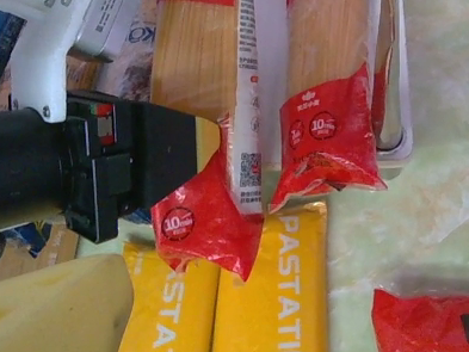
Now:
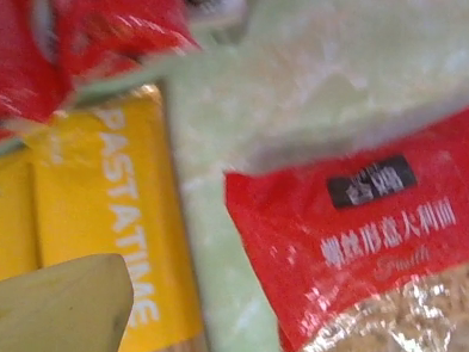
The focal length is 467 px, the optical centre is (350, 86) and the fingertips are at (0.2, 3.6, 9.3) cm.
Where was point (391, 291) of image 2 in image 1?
out of view
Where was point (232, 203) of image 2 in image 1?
[378, 318]
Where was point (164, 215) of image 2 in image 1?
[316, 314]
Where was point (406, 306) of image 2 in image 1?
out of view
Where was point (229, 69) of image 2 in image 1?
[381, 200]
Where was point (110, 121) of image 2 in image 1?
[288, 225]
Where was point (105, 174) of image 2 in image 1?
[279, 268]
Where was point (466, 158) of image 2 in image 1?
out of view
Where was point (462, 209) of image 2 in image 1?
out of view
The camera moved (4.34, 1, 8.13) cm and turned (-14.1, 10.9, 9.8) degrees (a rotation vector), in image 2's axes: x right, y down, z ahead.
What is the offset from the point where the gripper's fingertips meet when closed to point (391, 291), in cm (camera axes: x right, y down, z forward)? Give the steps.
Match in image 1: out of view, so can't triangulate
Depth by eye ≈ 24.0 cm
Right of the camera = (x - centre x) × depth / focal length = (391 - 350) × 24.0 / 467 = 2.1 cm
Down from the camera = (y - centre y) × depth / focal length = (291 - 86) × 24.0 / 467 = 10.5 cm
From the fingertips = (right, down, depth) - fingertips = (2.1, 10.5, 24.0) - (0.2, 3.6, 9.3) = (1.9, 6.9, 14.7) cm
Between the fingers? no
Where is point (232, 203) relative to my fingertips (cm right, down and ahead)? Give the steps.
Match in image 1: (378, 318)
Lens distortion: small
With the camera's turn undone = (378, 318) rotated by (14.1, -10.9, -9.8) degrees = (317, 188)
Disparity in x = 317 - 232 = 85 px
Pixels from centre = 317 - 350 = -33 px
Depth = (focal length × move right - pixels from centre × move ahead) / disparity = (467 × 4.34 - (-33) × 8.13) / 85 = (2026.78 - (-268.29)) / 85 = 2295.07 / 85 = 27.0 cm
Right of the camera = (x - centre x) × depth / focal length = (232 - 350) × 27.0 / 467 = -6.8 cm
Down from the camera = (y - centre y) × depth / focal length = (203 - 86) × 27.0 / 467 = 6.8 cm
From the fingertips = (right, down, depth) - fingertips = (-6.8, 6.8, 27.0) - (0.2, 3.6, 9.3) = (-7.0, 3.2, 17.7) cm
Between the fingers? no
